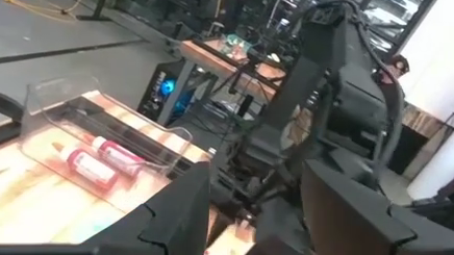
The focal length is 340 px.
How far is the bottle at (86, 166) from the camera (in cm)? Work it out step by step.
True size ≈ 11.4 cm
Endpoints: (52, 143), (113, 184)
Apparent size = √((113 − 52)² + (184 − 143)²) = 73 px
Depth = focal length × true size / apparent size = 340 × 11.4 / 73 = 53.1 cm
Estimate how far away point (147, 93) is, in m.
2.534
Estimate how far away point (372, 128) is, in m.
0.367
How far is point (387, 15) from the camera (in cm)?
408.2
